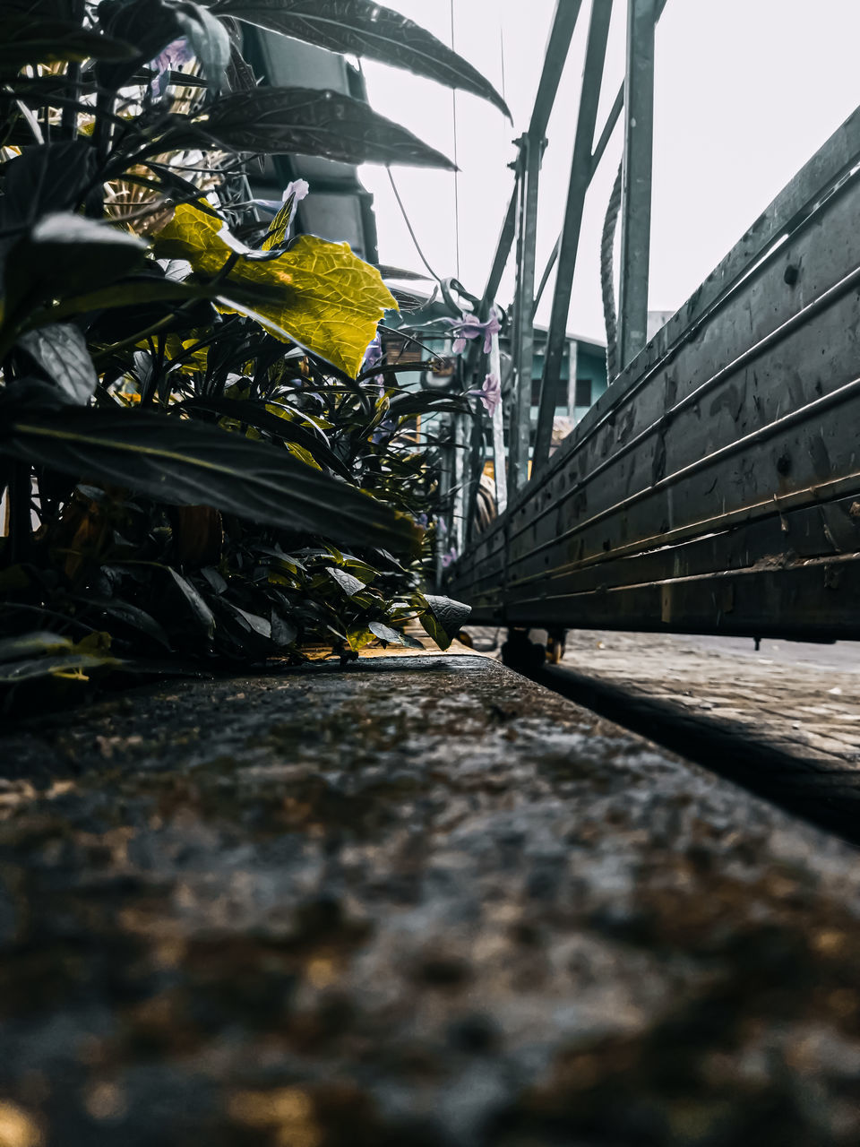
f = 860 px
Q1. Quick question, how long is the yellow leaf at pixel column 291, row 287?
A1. about 4.2 inches

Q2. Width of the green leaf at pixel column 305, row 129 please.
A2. about 1.0 inches

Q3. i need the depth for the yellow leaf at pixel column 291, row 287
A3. about 15.2 inches

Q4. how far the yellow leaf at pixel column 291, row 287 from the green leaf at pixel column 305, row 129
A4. about 2.9 inches

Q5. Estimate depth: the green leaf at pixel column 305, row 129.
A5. about 12.9 inches

